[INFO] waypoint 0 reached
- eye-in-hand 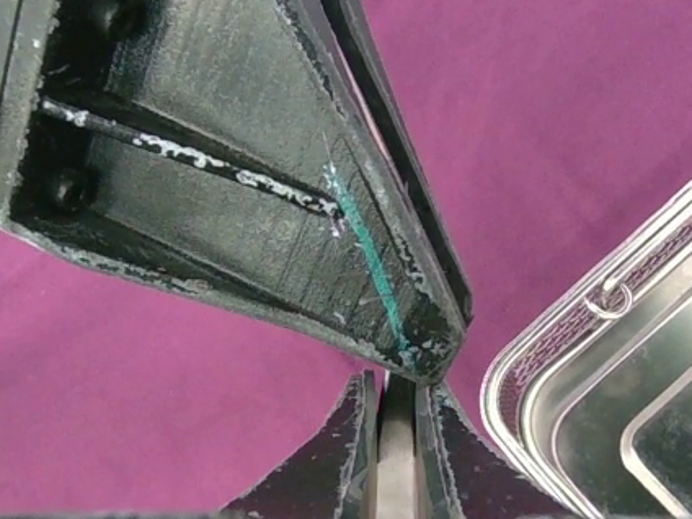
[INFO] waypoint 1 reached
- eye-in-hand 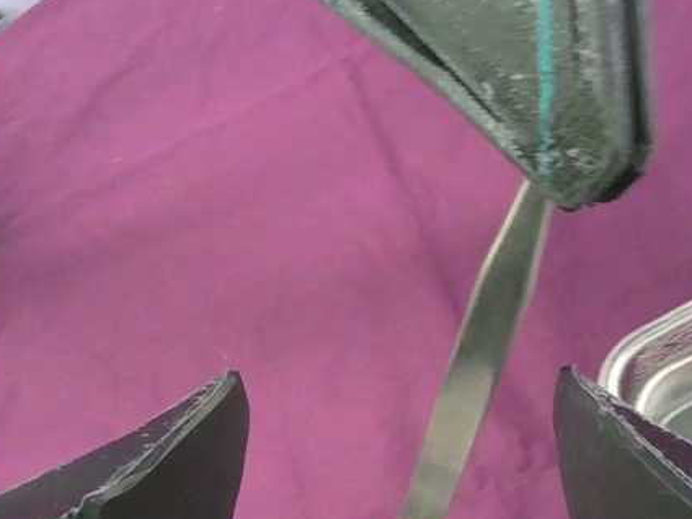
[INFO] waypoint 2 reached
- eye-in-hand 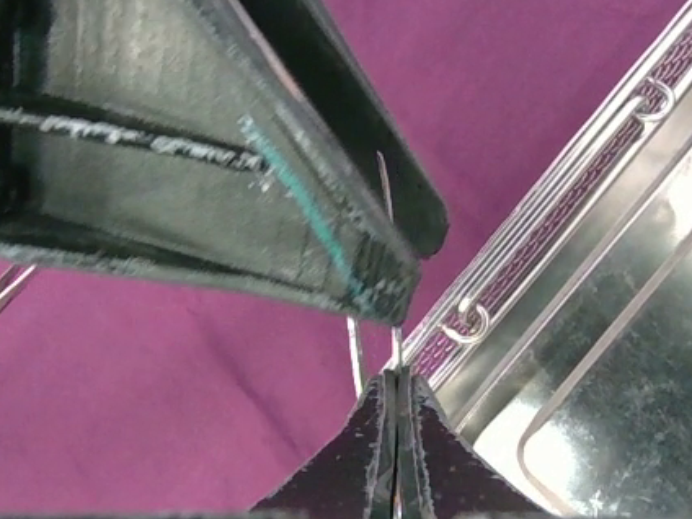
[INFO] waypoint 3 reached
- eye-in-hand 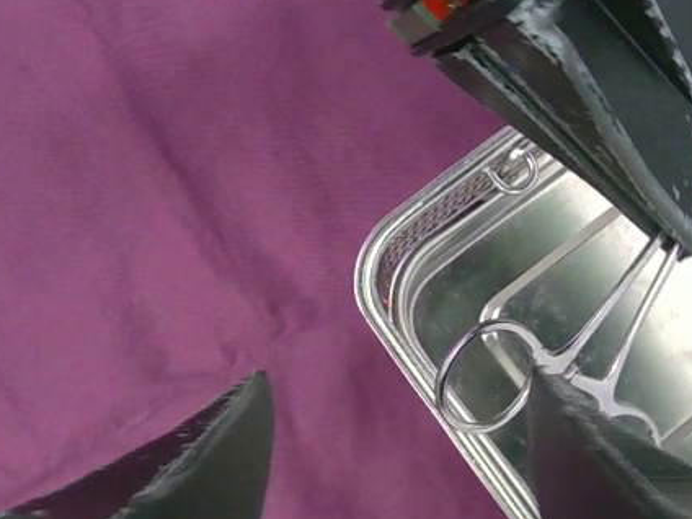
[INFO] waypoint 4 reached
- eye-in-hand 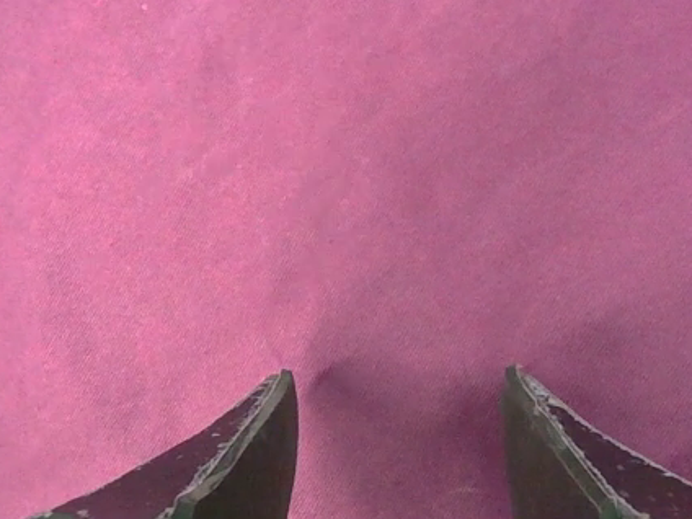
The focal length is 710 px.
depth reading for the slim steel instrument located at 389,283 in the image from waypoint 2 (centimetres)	13
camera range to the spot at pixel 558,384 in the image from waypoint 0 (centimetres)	30
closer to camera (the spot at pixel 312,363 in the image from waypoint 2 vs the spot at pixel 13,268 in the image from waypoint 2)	spot at pixel 312,363 in the image from waypoint 2
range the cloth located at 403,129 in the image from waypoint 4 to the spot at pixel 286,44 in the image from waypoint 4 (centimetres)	3
